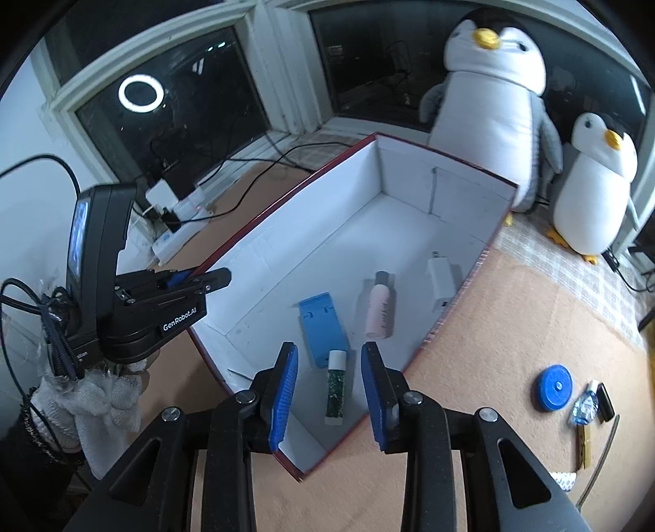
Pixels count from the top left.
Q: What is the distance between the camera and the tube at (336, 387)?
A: 22.1 cm
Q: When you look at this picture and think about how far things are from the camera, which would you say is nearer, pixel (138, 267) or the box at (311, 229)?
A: the box at (311, 229)
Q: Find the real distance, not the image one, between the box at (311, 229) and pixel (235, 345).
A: 16.4 cm
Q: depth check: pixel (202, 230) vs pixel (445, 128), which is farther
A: pixel (202, 230)
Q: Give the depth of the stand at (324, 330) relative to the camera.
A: 26.0 cm
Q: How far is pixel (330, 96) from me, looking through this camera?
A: 47.7 cm
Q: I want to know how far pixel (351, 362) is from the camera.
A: 24.0 cm
